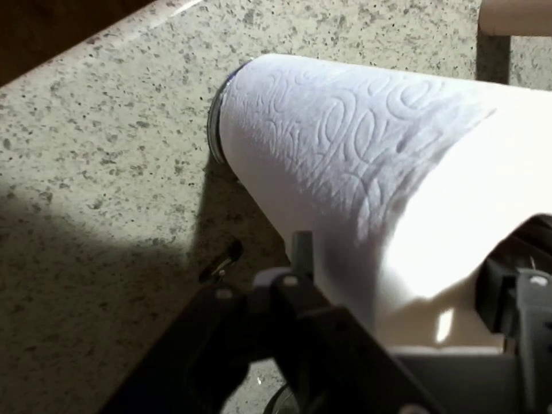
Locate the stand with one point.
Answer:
[215, 129]

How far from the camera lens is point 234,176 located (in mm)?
416

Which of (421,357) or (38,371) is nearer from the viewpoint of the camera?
(421,357)

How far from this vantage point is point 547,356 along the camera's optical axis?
0.08 meters

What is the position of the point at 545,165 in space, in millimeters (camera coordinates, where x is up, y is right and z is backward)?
(13, 84, -125)

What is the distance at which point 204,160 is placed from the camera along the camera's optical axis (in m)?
0.40

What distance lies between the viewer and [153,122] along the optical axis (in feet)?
1.25

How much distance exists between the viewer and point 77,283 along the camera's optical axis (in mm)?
406

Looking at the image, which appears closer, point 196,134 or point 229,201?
point 196,134

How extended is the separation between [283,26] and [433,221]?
31.1 centimetres

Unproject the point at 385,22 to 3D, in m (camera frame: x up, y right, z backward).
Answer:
(0.181, 0.108, -0.408)

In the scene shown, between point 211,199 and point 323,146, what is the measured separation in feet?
0.86

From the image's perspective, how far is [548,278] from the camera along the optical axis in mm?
119

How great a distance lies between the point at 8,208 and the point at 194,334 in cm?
33.7

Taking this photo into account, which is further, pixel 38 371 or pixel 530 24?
pixel 38 371

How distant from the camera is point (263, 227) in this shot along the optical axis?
0.45m

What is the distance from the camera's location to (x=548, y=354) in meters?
0.08

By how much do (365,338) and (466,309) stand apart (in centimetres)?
6.7
